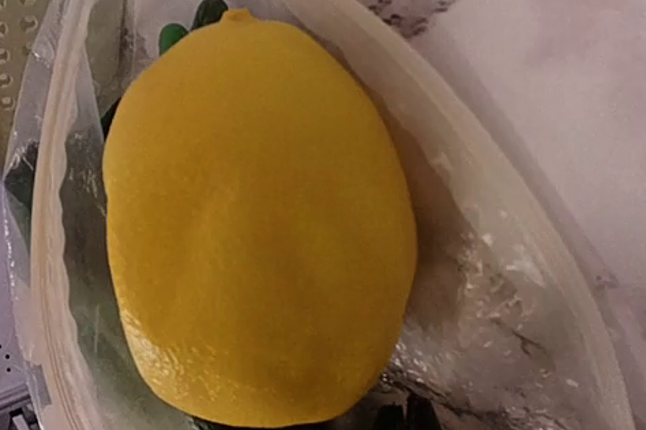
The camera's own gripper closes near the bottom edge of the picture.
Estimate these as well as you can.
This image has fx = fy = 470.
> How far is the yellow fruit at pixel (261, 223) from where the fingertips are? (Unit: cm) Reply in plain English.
Straight-line range from the fingertips to the yellow fruit at pixel (261, 223): 5.6 centimeters.
